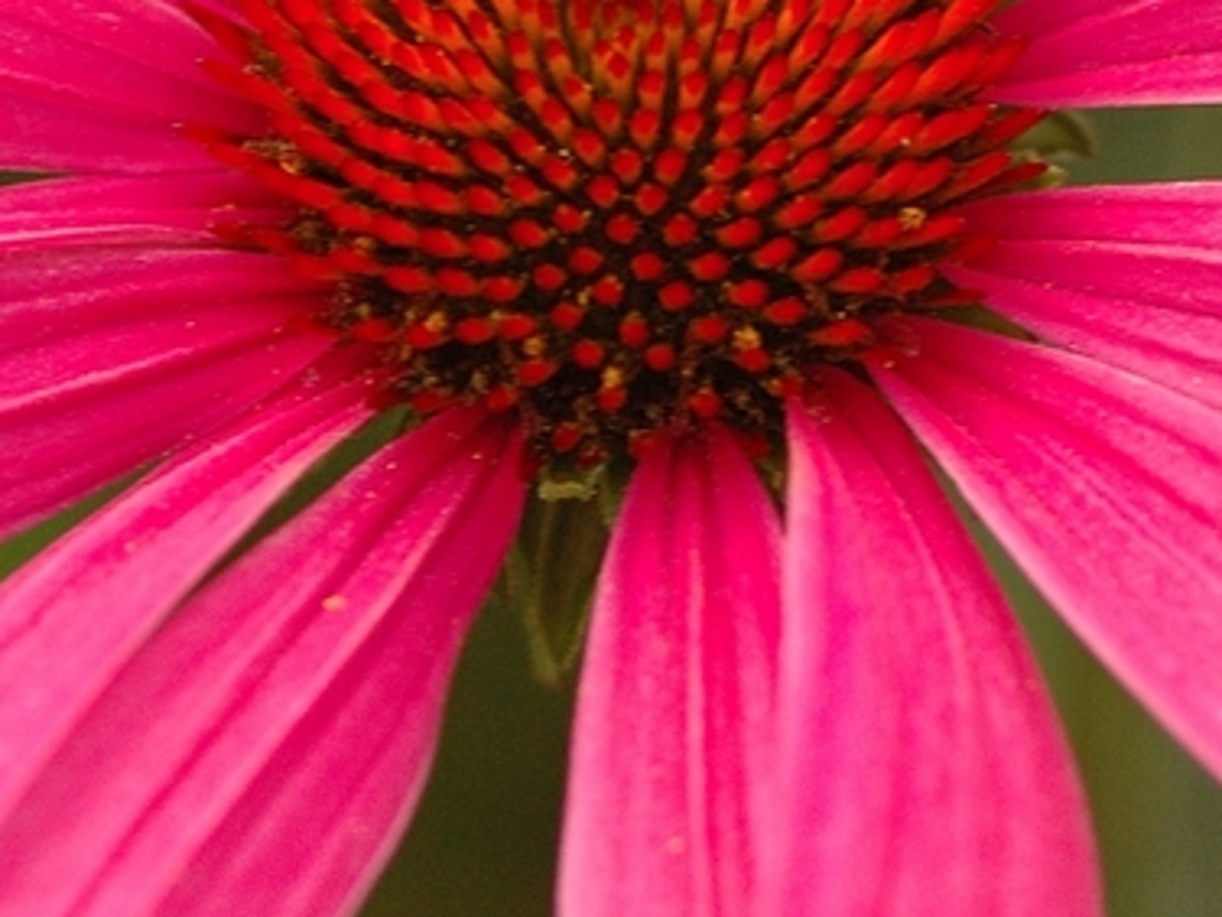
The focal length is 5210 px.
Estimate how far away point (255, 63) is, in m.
0.197
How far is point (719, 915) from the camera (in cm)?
16.2
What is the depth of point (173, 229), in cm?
19.0
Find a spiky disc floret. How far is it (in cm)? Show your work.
Pixel: (615, 69)
Endpoints: (232, 8), (1022, 131)
Apparent size = √((1022 − 232)² + (131 − 8)²) = 800 px
True size ≈ 2.9 cm
Depth = focal length × true size ÷ apparent size = 5210 × 2.9 ÷ 800 = 18.9 cm
